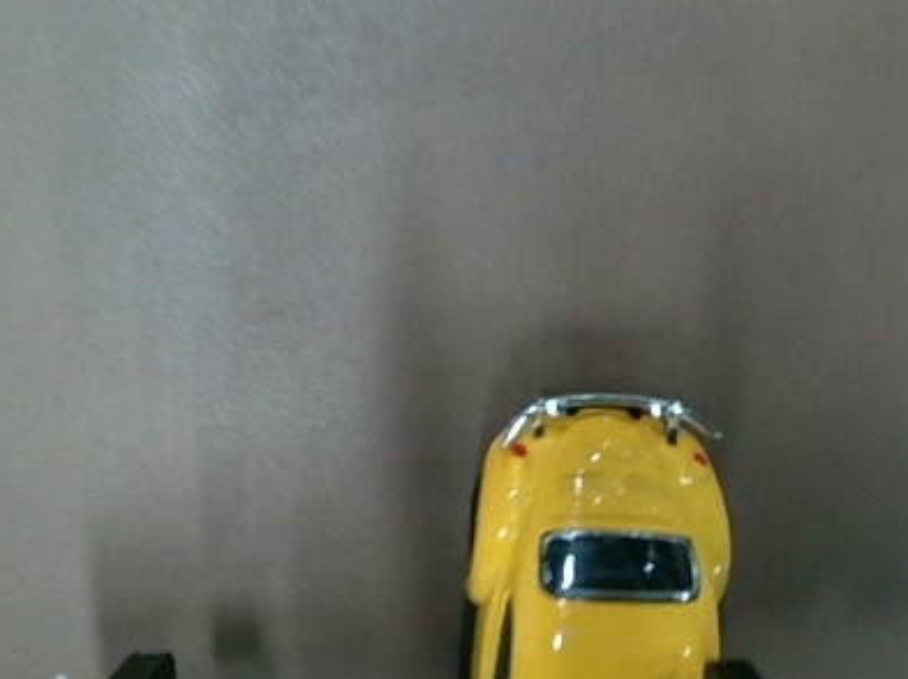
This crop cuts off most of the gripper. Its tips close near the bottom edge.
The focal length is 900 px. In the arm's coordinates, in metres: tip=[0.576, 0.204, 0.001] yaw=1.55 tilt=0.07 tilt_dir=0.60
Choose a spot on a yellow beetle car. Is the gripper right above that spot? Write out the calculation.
Yellow beetle car: at (597, 576)
Where the gripper would land: (443, 649)
Error right in the image ~ 0.024 m
Error up in the image ~ 0.030 m
Image right, in the arm's axes = (cos(yaw), sin(yaw)) = (cos(1.55), sin(1.55)) = (0.021, 1.000)
Image up, in the arm's axes = (-sin(yaw), cos(yaw)) = (-1.000, 0.021)
Move = error right * image right + error up * image up = 0.024 * (0.021, 1.000) + 0.030 * (-1.000, 0.021) = (-0.029, 0.025) m
Target = tip + move = (0.576, 0.204) + (-0.029, 0.025) = (0.547, 0.229) m
Distance to move = sqrt((-0.029)**2 + 0.025**2) = 0.038 m
Lined up (within 0.02 m)? 0.038 >= 0.02, so no
